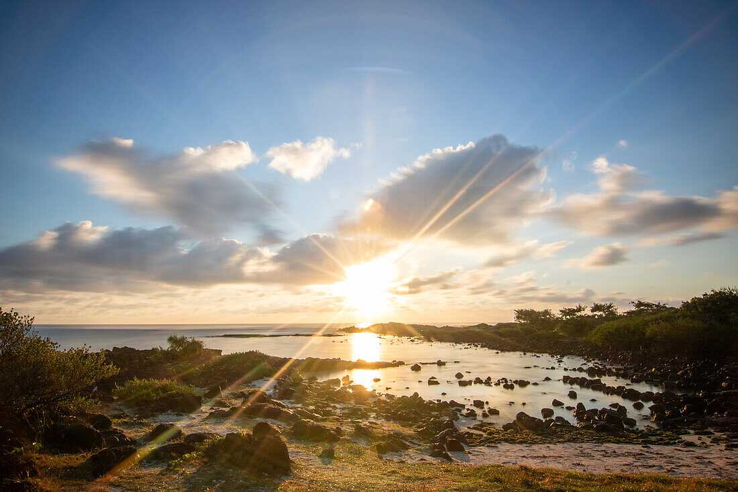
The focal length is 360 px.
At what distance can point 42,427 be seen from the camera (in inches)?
539

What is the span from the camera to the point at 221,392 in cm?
2923

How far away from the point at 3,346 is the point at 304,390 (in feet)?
75.2

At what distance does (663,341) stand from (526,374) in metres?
22.2

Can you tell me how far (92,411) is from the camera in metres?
19.5

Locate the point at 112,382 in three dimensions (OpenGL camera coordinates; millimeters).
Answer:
(-19897, -10560, -28266)

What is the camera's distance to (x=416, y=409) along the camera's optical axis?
28406 millimetres

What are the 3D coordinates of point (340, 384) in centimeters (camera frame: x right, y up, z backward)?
(-326, -1582, -4172)

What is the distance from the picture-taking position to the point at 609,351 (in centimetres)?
6388

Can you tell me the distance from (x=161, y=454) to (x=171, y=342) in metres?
36.6

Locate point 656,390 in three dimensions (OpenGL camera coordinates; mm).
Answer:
(27058, -13576, -34312)

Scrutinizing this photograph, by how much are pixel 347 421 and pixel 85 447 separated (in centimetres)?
1510

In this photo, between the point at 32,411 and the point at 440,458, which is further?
the point at 440,458

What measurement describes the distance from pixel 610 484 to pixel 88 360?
21.5 meters

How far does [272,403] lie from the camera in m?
25.2

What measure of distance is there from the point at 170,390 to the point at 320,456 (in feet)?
44.8

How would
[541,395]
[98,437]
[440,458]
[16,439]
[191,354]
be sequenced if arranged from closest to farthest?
[16,439]
[98,437]
[440,458]
[541,395]
[191,354]

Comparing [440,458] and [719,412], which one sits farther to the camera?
[719,412]

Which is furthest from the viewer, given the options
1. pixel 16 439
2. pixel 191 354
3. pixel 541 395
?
pixel 191 354

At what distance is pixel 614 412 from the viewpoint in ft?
83.8

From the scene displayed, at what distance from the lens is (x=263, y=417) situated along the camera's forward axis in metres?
22.8

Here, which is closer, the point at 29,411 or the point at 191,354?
the point at 29,411

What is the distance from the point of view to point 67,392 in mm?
14883
